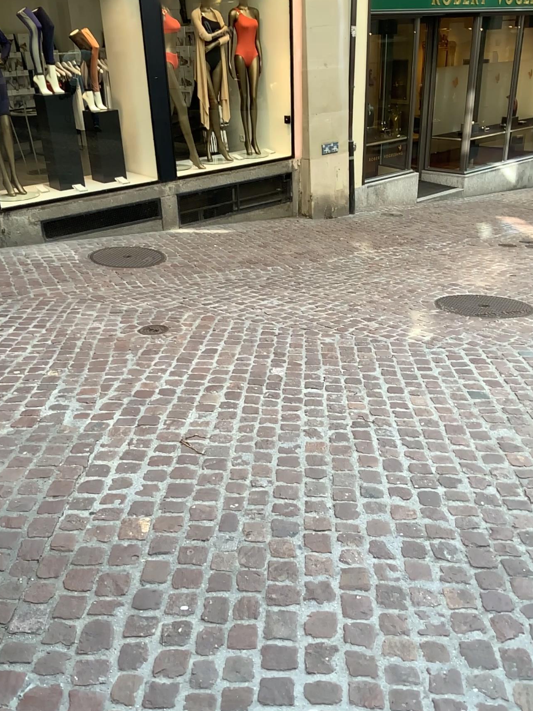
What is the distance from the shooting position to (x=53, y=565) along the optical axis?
2.13 metres

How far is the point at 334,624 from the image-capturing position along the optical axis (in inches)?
75.0

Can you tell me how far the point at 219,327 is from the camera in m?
4.28

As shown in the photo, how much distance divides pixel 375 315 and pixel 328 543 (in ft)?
8.38

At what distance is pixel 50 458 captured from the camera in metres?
2.69

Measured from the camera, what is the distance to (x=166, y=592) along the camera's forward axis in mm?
2015

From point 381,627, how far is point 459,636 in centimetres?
22

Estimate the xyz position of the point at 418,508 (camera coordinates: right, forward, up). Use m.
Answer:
(0.56, 2.42, -0.56)

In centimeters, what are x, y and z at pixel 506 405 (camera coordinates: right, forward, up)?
(116, 322, -24)

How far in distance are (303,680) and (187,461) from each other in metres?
1.13

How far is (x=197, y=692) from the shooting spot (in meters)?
1.71

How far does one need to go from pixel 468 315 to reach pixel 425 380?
49.7 inches

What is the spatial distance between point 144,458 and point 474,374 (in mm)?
1881

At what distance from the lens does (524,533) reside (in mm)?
2293

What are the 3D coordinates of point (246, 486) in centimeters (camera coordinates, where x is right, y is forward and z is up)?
(-7, 254, -50)

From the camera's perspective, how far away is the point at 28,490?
2.49 m

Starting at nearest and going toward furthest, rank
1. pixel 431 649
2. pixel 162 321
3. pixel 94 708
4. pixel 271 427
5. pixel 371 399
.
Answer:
1. pixel 94 708
2. pixel 431 649
3. pixel 271 427
4. pixel 371 399
5. pixel 162 321

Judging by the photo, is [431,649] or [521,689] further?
[431,649]

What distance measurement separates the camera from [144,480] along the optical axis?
2.56 metres

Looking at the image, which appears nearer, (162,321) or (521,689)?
(521,689)

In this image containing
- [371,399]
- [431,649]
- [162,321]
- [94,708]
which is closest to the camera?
[94,708]

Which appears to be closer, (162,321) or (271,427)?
(271,427)

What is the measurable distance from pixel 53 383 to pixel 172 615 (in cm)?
177
